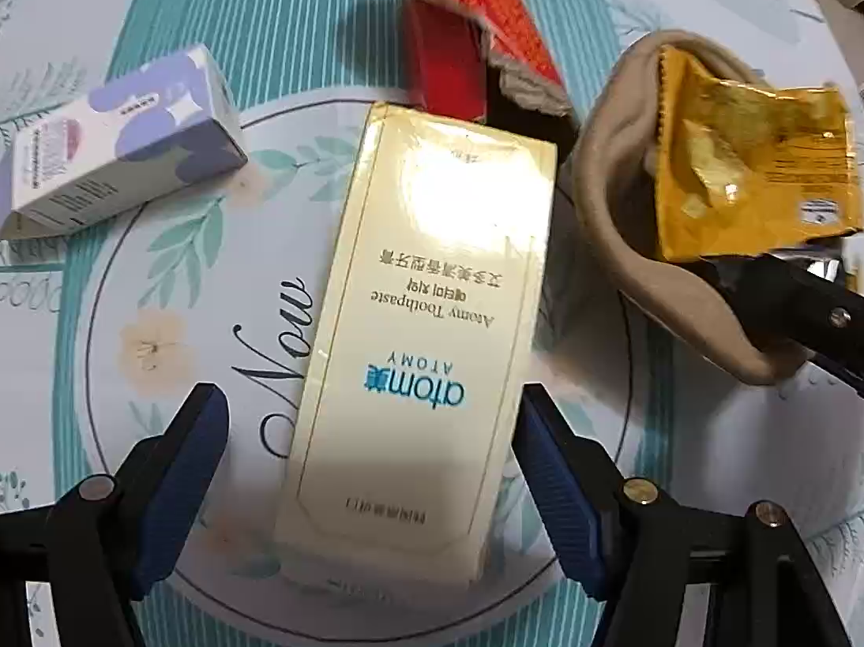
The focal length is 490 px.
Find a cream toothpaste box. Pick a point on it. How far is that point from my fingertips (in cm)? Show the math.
Where the fingertips would meet: at (362, 395), depth ~ 13.1 cm
Cream toothpaste box: at (429, 318), depth ~ 10.7 cm
Forward = object depth - fingertip depth = 10.7 - 13.1 = -2.4 cm
Right of the fingertips ~ 1.5 cm
Down from the fingertips ~ -2.4 cm
Total distance = sqrt(forward**2 + right**2 + down**2) = sqrt((-2.4)**2 + 1.5**2 + (-2.4)**2) = 3.7 cm
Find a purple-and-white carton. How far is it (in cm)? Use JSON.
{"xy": [121, 145], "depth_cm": 13.6}
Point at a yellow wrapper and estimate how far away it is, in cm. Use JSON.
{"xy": [752, 160], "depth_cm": 10.0}
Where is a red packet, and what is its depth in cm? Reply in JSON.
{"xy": [460, 1], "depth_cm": 12.3}
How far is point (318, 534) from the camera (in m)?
0.10
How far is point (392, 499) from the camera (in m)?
0.10
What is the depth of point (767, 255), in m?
0.10
